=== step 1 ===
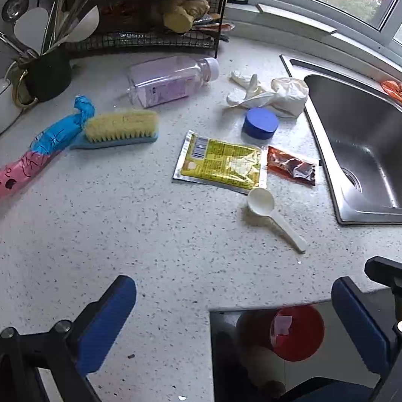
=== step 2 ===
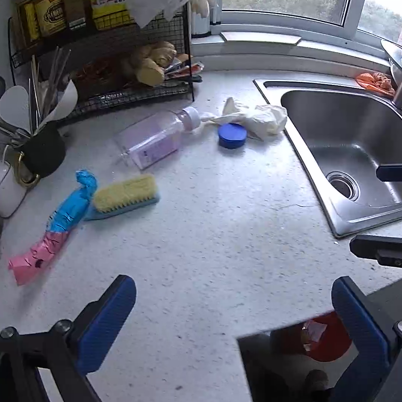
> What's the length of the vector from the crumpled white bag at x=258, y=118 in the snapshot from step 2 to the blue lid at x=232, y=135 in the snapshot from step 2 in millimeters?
58 mm
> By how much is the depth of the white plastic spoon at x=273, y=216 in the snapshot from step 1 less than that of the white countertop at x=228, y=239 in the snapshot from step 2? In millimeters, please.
39 mm
